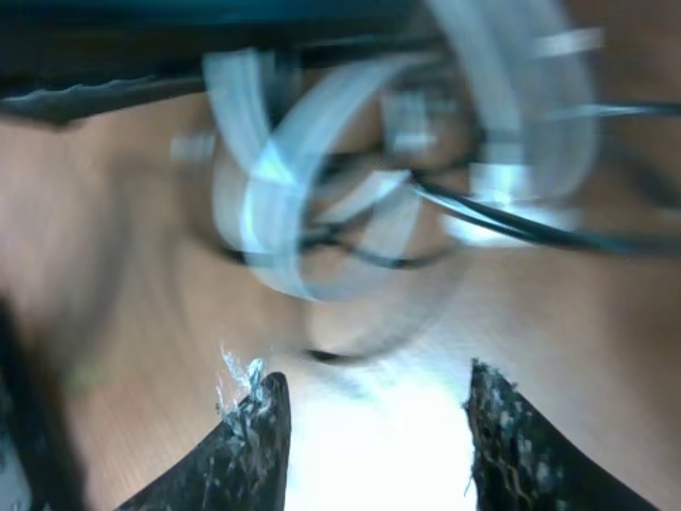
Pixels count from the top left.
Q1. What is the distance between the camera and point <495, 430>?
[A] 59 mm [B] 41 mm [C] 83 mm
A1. [C]

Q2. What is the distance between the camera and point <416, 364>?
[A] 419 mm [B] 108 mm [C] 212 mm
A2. [C]

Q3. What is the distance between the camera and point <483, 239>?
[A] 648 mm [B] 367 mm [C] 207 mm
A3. [C]

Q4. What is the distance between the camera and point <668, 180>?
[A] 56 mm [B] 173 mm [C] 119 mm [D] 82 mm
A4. [B]

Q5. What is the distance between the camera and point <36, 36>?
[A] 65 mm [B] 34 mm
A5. [A]

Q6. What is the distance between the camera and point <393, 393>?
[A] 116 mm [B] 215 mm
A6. [B]

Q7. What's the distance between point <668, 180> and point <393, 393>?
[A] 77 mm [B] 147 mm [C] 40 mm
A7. [B]

